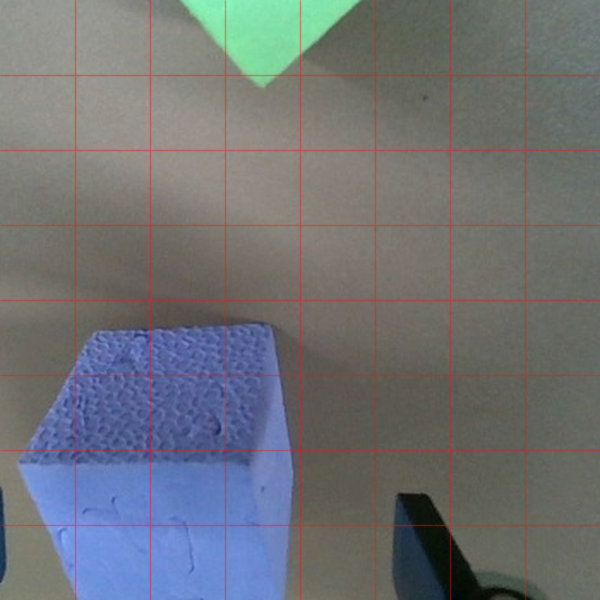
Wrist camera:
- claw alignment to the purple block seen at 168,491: Left: 0.01 metres, then up: 0.01 metres
